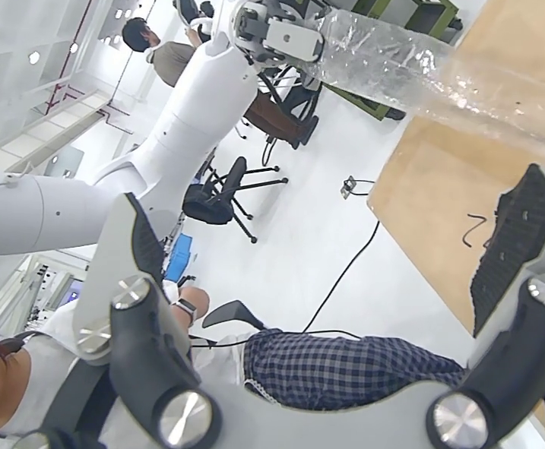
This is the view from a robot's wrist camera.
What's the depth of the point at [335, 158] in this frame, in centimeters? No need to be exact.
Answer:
230 centimeters.
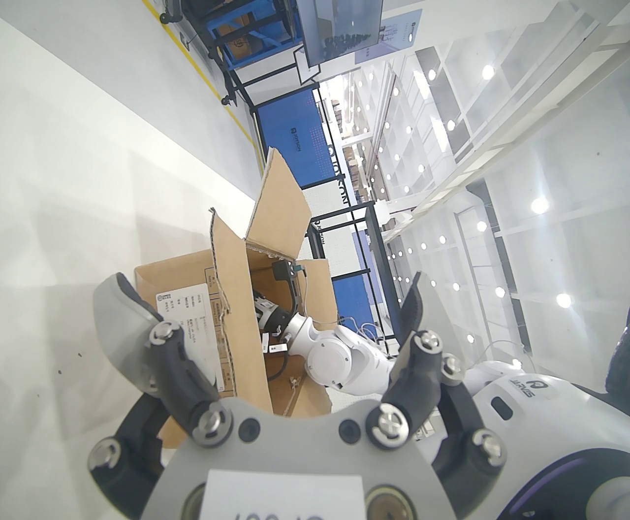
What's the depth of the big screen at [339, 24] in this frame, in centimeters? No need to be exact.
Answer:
214 centimeters.
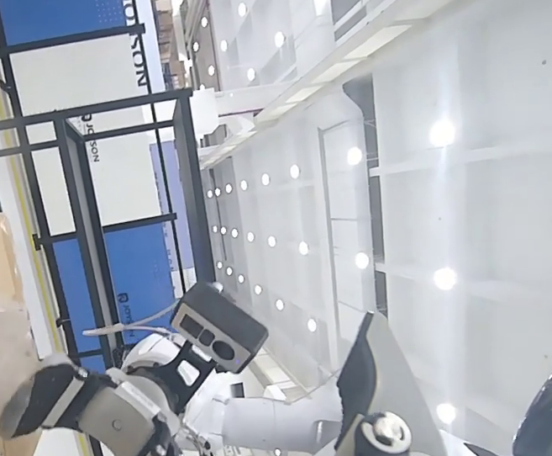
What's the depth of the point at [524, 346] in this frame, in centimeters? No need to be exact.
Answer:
442 centimeters.
